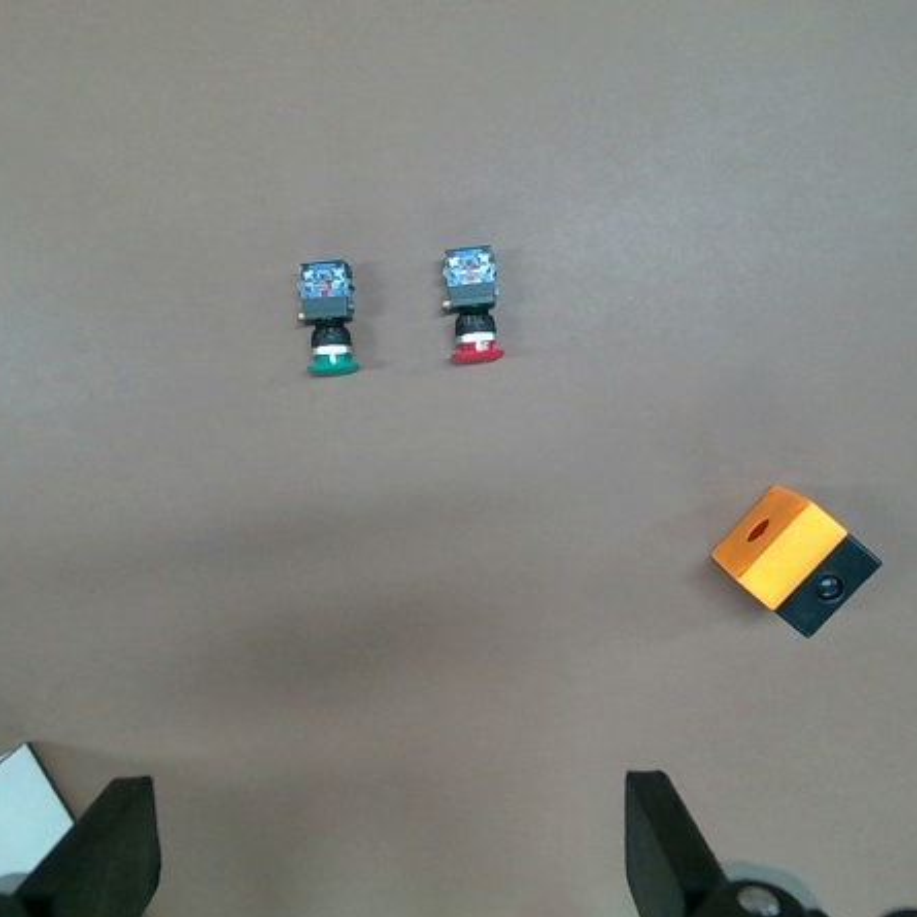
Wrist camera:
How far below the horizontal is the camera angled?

82°

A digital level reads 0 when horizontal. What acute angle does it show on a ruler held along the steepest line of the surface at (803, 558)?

1°

